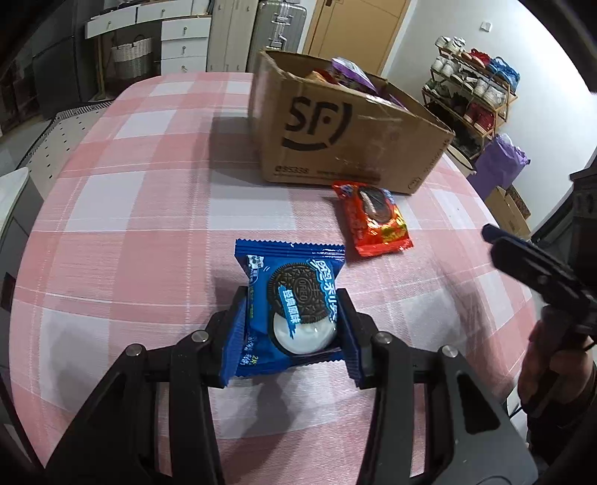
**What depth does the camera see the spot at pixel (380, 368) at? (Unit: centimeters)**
6.9cm

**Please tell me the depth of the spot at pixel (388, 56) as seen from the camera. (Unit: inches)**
72.0in

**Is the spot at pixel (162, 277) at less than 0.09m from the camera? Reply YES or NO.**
NO

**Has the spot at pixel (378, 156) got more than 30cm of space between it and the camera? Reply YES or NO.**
NO

